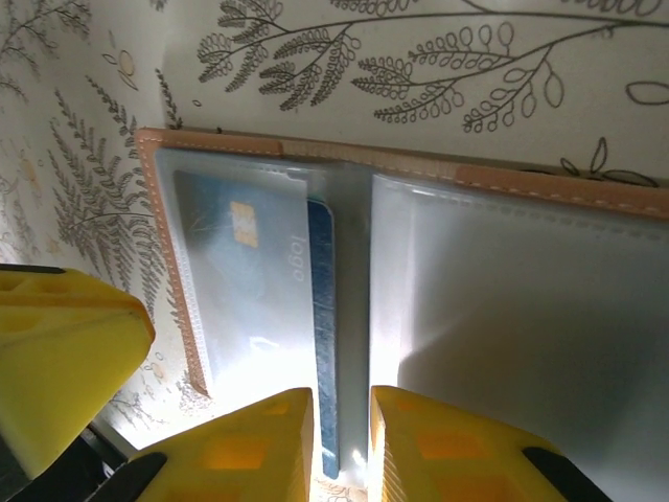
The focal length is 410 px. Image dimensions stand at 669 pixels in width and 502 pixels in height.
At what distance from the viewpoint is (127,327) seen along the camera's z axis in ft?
0.373

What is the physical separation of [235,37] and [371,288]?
67 mm

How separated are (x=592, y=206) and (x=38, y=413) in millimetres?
124

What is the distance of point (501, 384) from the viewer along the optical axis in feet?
0.267

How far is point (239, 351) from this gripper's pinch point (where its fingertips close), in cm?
4.6

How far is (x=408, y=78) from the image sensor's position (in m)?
0.075

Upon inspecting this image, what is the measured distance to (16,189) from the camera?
23.1cm

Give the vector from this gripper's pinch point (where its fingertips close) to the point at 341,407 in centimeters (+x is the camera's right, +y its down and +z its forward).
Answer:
(0.0, 0.7, 1.7)

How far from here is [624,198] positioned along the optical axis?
0.197 feet

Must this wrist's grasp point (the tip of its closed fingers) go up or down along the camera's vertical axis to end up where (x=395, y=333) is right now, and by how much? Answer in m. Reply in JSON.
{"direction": "up", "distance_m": 0.017}

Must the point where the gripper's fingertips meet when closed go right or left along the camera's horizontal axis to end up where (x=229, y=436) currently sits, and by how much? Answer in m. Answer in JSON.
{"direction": "left", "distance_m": 0.020}

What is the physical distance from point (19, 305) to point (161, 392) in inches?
4.80

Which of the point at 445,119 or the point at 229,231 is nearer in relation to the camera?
the point at 445,119

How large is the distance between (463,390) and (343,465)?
55mm

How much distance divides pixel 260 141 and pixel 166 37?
42 millimetres

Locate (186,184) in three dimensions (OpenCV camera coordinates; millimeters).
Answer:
(-41, -18, 111)

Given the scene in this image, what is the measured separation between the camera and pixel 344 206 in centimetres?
8.5

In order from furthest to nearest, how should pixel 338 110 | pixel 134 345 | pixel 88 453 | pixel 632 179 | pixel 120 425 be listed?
1. pixel 88 453
2. pixel 120 425
3. pixel 134 345
4. pixel 338 110
5. pixel 632 179

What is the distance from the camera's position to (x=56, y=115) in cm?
16.6

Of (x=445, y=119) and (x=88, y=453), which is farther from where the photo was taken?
(x=88, y=453)

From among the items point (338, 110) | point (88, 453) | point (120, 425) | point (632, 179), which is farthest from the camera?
point (88, 453)

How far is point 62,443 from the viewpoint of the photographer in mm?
101

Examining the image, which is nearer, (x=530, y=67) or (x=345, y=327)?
(x=530, y=67)

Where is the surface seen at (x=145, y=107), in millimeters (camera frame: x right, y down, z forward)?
(-60, -45, 127)

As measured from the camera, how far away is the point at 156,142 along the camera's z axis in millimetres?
119

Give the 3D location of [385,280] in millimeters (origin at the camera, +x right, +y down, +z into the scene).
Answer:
(10, 6, 87)
